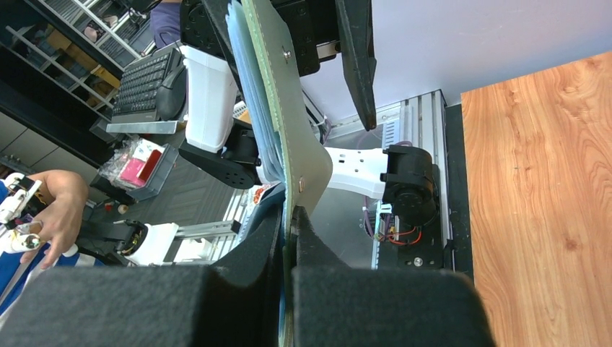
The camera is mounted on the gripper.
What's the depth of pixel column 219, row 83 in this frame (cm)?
Around 34.7 cm

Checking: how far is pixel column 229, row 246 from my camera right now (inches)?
Around 30.7 in

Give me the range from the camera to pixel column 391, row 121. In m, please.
Around 0.715 m

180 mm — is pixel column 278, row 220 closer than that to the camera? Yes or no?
Yes

